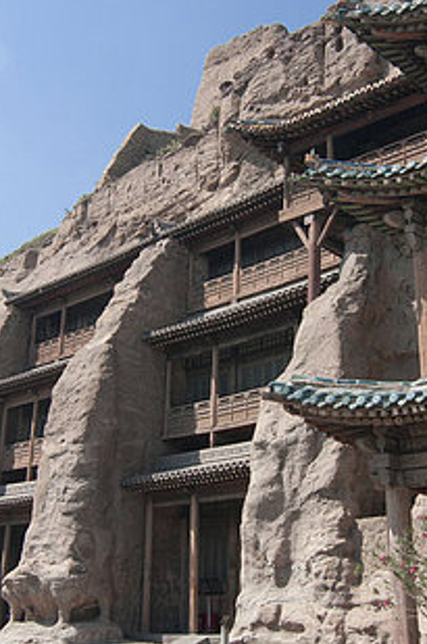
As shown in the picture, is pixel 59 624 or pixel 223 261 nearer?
pixel 59 624

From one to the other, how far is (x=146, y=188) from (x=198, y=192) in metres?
3.65

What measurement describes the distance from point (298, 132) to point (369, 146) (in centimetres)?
199

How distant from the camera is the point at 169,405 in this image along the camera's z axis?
26.9m

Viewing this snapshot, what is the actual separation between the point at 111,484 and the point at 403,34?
1544cm

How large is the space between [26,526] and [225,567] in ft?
29.5

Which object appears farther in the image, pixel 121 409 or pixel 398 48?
pixel 121 409

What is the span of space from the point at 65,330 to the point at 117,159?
9.74 meters

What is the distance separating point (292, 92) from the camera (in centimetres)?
3087

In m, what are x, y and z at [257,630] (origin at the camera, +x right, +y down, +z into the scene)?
(0.92, 6.46, 17.69)

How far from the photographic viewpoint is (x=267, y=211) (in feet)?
85.2

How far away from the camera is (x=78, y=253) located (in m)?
36.8

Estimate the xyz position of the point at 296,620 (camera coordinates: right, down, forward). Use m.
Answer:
(1.68, 6.01, 17.03)

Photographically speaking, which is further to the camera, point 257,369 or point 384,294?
point 257,369

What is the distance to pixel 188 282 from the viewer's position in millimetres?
28480

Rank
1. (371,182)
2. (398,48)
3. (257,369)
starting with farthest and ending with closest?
1. (257,369)
2. (398,48)
3. (371,182)

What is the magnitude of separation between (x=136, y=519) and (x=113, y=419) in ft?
9.92

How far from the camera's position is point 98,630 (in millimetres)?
22611

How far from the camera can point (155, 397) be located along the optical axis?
26898 mm

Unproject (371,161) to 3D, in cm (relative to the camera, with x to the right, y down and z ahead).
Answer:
(396, -402, 2104)

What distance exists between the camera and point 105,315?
90.1 ft

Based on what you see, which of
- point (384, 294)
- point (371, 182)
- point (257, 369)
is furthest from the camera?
point (257, 369)

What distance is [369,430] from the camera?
11846 millimetres
